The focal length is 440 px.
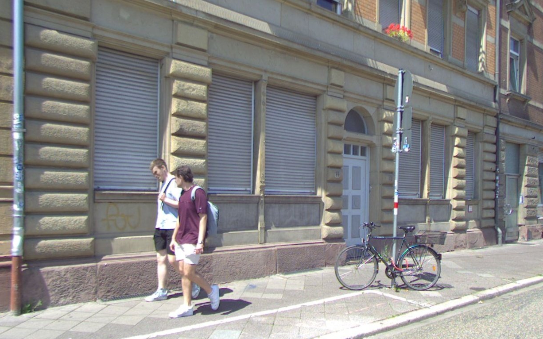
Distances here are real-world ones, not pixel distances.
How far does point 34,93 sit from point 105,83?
3.48 feet

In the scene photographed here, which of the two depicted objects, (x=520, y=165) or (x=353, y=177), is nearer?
(x=353, y=177)

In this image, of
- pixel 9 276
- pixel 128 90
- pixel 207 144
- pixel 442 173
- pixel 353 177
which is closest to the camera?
pixel 9 276

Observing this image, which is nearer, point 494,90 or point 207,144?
point 207,144

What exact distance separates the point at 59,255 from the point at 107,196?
0.96m

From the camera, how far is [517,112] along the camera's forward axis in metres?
15.0

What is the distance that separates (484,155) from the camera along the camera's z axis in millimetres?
13266

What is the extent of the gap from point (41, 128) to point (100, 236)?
5.08 ft

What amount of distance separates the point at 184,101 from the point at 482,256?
8259 millimetres

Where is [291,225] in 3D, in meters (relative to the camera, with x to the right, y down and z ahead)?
(0.38, 1.02, 8.28)

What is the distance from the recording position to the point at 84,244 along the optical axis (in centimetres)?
574

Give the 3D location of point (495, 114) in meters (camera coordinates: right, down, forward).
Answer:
(6.96, -1.63, 13.68)

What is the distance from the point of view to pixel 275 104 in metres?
8.35

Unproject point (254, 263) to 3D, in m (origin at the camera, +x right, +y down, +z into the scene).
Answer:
(-0.28, 1.55, 7.49)

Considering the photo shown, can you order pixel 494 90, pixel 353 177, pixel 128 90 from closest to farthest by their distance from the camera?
pixel 128 90 < pixel 353 177 < pixel 494 90

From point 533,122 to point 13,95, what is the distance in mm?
15716

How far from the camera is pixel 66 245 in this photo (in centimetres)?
559

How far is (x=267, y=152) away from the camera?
822 centimetres

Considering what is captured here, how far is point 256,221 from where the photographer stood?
306 inches

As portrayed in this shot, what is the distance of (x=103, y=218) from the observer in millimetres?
6073

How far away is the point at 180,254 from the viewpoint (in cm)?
534

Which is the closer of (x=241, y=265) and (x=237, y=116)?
(x=241, y=265)

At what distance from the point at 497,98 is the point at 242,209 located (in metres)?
10.2
